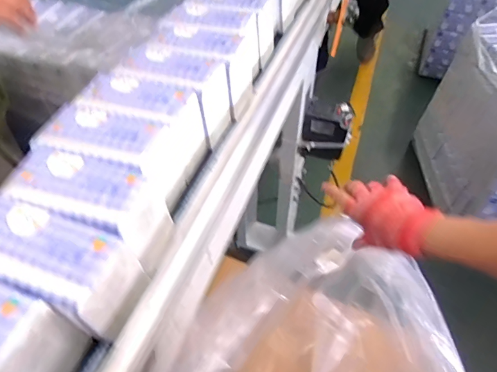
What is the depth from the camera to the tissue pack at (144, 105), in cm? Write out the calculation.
Edges: (99, 73), (206, 152)
Actual size across the view ≈ 15.0 cm
Size in pixels = sqrt((206 - 99)^2 + (152 - 73)^2) = 133 px
Focal length ≈ 390 px
Depth = focal length * actual size / size in pixels = 390 * 15.0 / 133 = 44.0 cm
